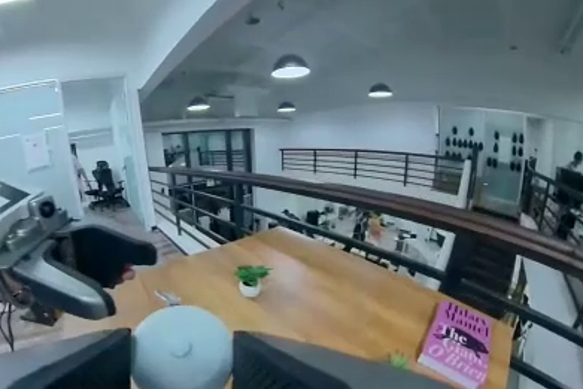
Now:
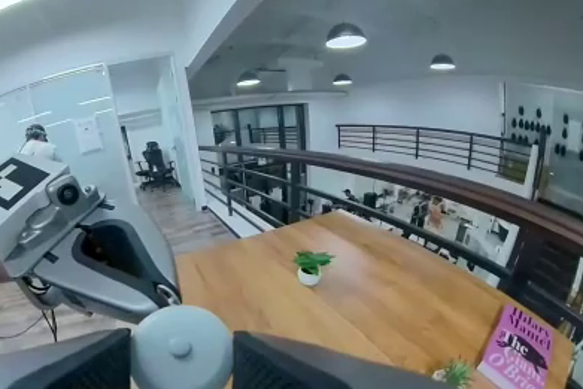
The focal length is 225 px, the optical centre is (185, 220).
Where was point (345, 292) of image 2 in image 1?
[285, 301]
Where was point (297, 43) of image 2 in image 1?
[246, 72]
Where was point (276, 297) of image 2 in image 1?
[220, 310]
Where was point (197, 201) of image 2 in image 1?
[147, 222]
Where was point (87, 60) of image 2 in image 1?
[40, 75]
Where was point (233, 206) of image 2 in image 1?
[182, 226]
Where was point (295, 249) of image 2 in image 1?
[237, 264]
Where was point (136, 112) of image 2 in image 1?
[86, 130]
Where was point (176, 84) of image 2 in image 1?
[128, 105]
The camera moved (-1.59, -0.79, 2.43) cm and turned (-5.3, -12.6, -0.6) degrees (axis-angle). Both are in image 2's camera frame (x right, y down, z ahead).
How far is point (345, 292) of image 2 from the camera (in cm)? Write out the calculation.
Match in image 1: (285, 301)
Lens distortion: too large to triangulate
Depth ≈ 50.4 cm
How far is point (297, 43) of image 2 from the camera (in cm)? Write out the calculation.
Match in image 1: (246, 72)
Lens distortion: too large to triangulate
Depth ≈ 444.2 cm
